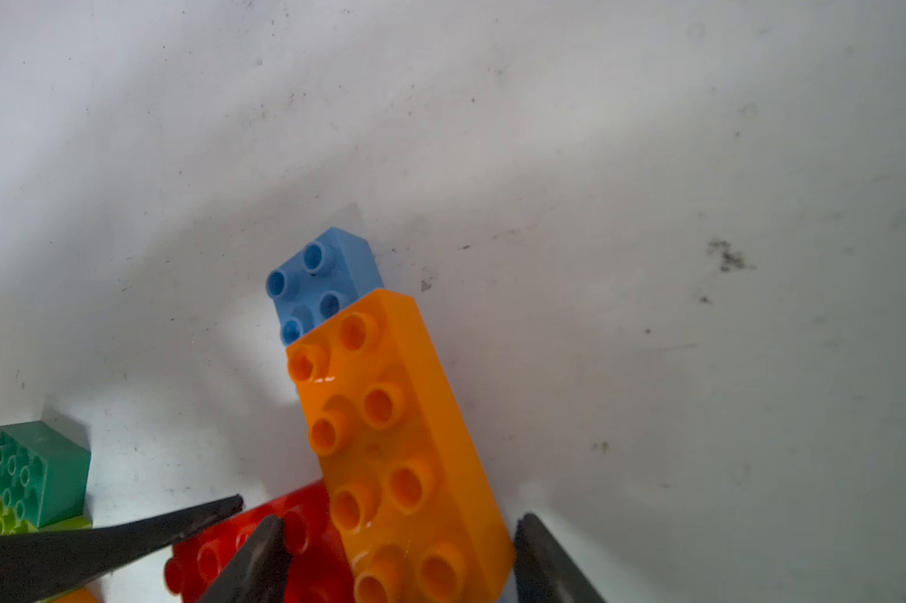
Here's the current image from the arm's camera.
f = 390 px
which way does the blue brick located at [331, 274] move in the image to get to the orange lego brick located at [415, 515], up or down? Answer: Down.
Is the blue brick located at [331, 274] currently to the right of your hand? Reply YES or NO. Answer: NO.
